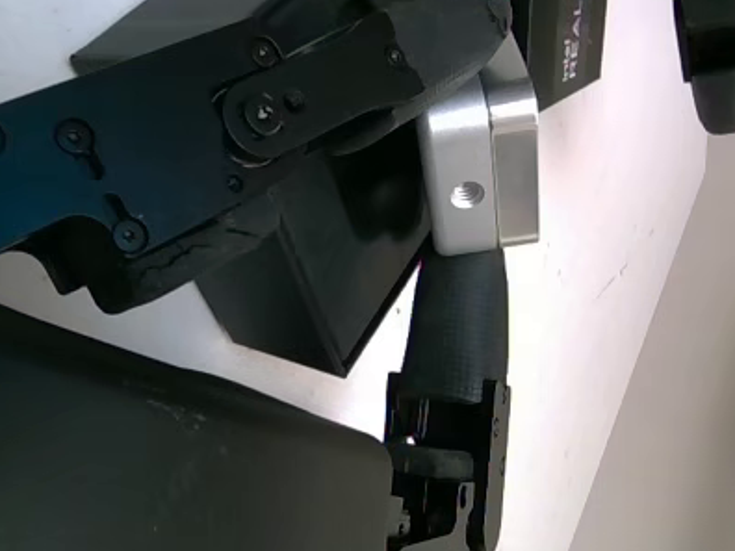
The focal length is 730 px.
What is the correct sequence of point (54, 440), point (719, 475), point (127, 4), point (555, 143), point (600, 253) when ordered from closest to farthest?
point (54, 440), point (127, 4), point (555, 143), point (600, 253), point (719, 475)

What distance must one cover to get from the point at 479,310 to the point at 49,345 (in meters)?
0.103

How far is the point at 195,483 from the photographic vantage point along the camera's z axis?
0.232ft

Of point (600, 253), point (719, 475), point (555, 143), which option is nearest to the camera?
point (555, 143)

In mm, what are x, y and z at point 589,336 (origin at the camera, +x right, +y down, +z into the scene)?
(172, 47, 575)

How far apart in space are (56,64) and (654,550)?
0.732 meters

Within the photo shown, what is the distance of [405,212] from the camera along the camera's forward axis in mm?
181

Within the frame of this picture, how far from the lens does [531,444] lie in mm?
492

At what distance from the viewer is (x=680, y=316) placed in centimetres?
82.9

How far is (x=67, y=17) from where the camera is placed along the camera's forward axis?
0.139 m

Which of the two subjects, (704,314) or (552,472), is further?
(704,314)

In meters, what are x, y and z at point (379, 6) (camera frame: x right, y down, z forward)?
(0.003, -0.060, 0.162)

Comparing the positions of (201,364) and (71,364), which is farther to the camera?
(201,364)

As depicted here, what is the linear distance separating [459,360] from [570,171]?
0.328 m

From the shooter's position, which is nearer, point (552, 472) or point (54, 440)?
point (54, 440)

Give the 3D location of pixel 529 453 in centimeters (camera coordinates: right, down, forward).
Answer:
(10.8, 11.8, 49.3)

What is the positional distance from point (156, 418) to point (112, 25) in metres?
0.110

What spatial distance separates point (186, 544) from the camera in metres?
0.070

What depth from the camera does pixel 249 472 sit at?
0.252 ft

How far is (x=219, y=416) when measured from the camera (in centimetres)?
7.4

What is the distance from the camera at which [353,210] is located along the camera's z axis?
6.43 inches

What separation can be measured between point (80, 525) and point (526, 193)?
0.108m

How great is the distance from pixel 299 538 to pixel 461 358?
6.9 cm
